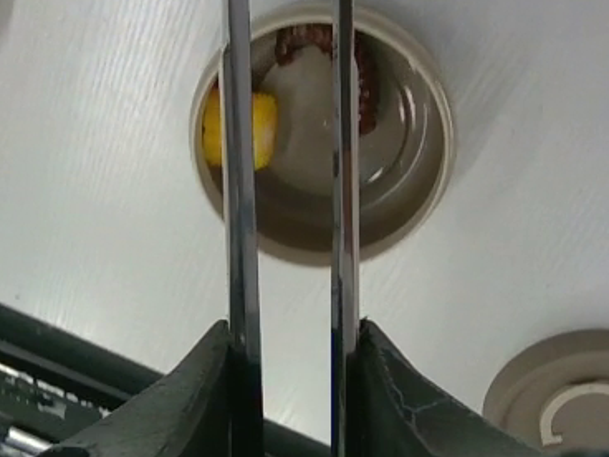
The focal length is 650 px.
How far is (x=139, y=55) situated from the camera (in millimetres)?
318

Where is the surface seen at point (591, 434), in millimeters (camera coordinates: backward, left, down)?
(-352, -159, 114)

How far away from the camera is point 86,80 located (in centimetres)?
32.6

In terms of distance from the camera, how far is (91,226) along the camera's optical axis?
35.8 cm

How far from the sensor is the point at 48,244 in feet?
1.20

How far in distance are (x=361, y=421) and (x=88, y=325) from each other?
12.22 inches

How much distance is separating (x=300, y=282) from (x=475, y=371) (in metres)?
0.11

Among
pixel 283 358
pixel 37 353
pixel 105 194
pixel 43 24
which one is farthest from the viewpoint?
pixel 37 353

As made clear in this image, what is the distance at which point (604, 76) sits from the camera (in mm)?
296

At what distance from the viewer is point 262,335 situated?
373 millimetres

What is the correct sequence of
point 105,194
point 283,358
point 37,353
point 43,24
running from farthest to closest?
1. point 37,353
2. point 283,358
3. point 105,194
4. point 43,24

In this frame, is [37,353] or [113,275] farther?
[37,353]

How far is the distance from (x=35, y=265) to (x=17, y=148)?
7.0 centimetres

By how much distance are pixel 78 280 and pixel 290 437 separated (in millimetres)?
163

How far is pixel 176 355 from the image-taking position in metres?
0.38

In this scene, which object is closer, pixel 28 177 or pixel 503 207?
pixel 503 207

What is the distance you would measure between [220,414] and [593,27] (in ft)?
0.87

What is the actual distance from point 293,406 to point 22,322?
0.579ft

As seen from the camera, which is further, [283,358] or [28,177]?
[283,358]

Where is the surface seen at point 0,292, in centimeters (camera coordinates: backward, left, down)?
(-38.3, 18.1, 3.8)

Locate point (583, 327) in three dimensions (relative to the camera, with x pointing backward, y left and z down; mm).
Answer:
(-346, -151, 53)

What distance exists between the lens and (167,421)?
0.09m

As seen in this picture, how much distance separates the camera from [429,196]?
0.940 feet
